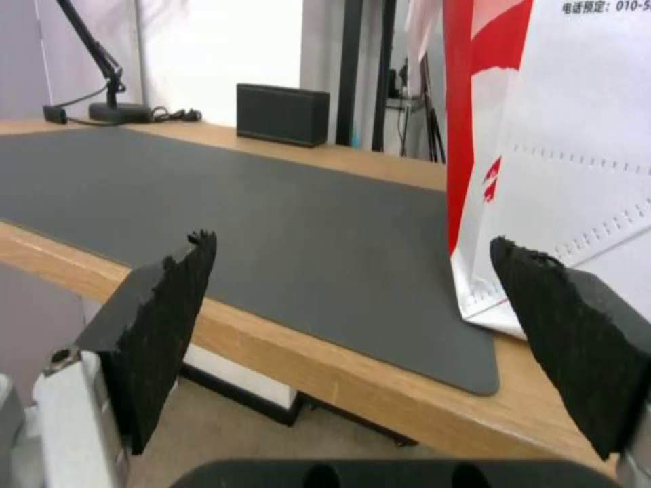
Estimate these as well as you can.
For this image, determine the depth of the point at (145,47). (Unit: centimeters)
101.5 cm.

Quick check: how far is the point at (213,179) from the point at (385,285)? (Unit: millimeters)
335 mm.

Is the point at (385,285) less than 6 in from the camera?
No.

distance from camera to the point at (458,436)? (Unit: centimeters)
20.9 cm.

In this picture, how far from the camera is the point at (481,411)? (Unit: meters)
0.206 m.

